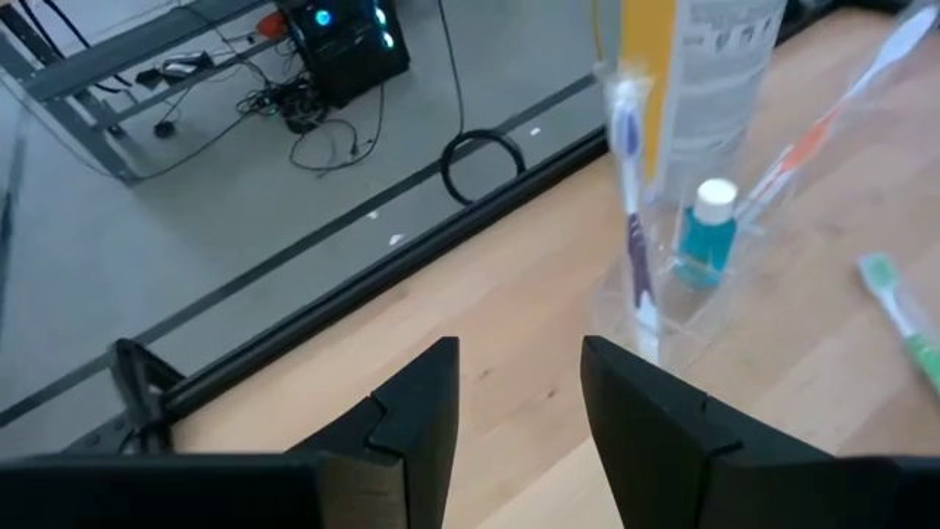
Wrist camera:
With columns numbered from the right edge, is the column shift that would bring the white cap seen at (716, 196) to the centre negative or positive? Positive.
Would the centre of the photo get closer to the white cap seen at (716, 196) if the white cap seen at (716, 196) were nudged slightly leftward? Yes.
